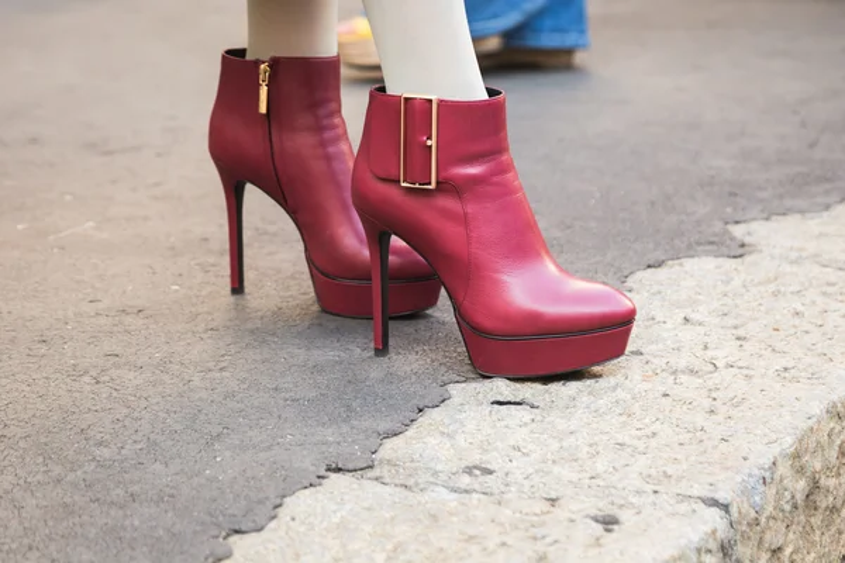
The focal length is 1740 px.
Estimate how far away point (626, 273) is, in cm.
162.0
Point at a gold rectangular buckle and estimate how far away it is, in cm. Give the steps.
Position in the image: (428, 142)
Opposite edges: (417, 187), (418, 95)
Span in pixels = √((418 - 417)² + (187 - 95)²) = 92 px
True span ≈ 7.0 cm
Distance = focal length · true span / span in pixels = 1740 · 7.0 / 92 = 132.4 cm
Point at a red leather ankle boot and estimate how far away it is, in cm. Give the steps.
Position in the image: (476, 238)
Opposite edges: (372, 92), (580, 368)
Span in pixels = √((580 - 372)² + (368 - 92)²) = 346 px
True span ≈ 26.4 cm
Distance = focal length · true span / span in pixels = 1740 · 26.4 / 346 = 132.8 cm
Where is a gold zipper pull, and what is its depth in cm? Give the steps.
Position in the image: (264, 86)
Opposite edges: (262, 113), (265, 62)
Span in pixels = √((265 - 262)² + (113 - 62)²) = 51 px
True span ≈ 4.3 cm
Distance = focal length · true span / span in pixels = 1740 · 4.3 / 51 = 146.7 cm
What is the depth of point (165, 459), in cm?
121.4
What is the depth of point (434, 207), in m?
1.332
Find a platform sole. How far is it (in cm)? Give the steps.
Position in the image: (542, 352)
Opposite edges: (469, 355), (627, 345)
Span in pixels = √((627 - 469)² + (355 - 345)²) = 158 px
True span ≈ 12.0 cm
Distance = focal length · true span / span in pixels = 1740 · 12.0 / 158 = 132.2 cm
